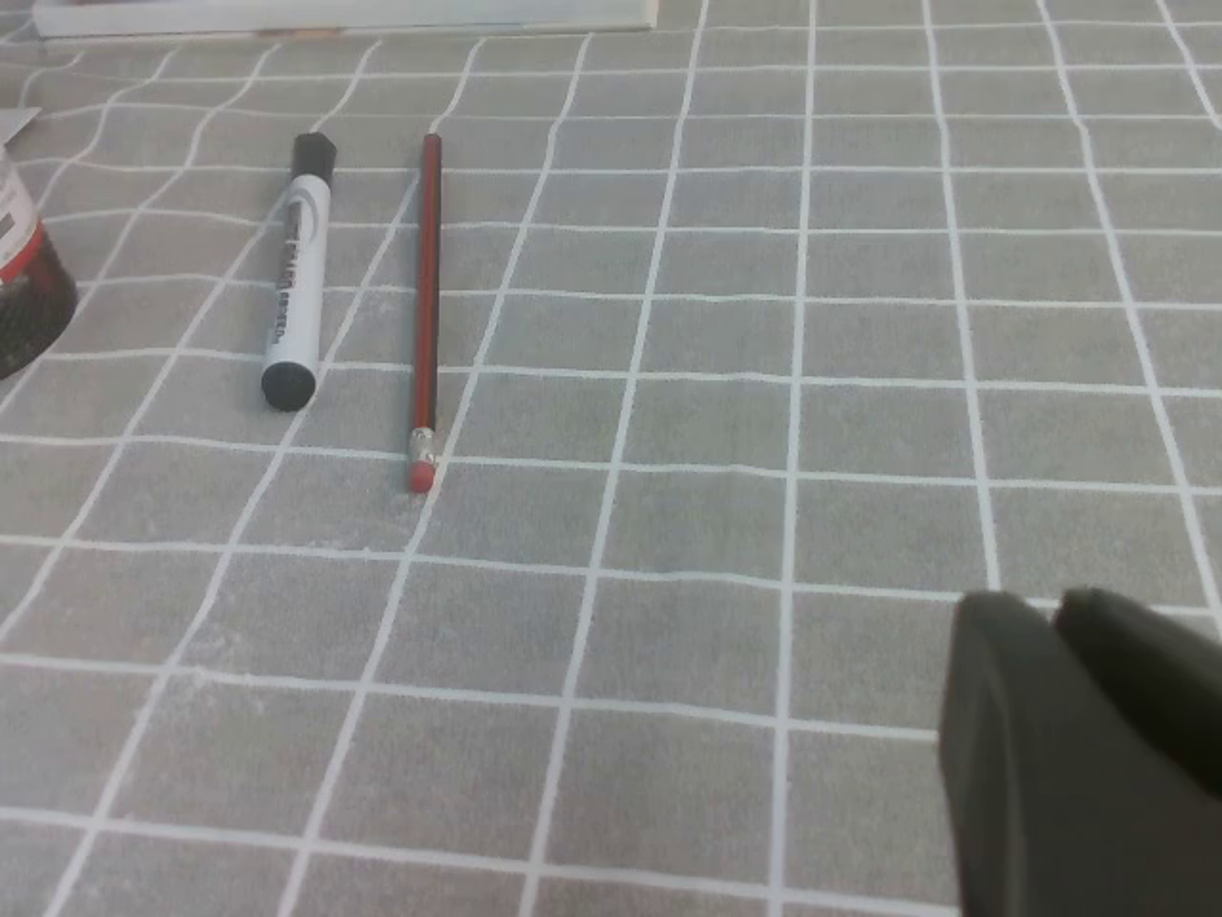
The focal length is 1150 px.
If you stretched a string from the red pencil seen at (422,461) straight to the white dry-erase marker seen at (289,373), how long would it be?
Roughly 54 millimeters.
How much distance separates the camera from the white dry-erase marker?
Roughly 337 millimeters.
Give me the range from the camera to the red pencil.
Roughly 314 millimeters.
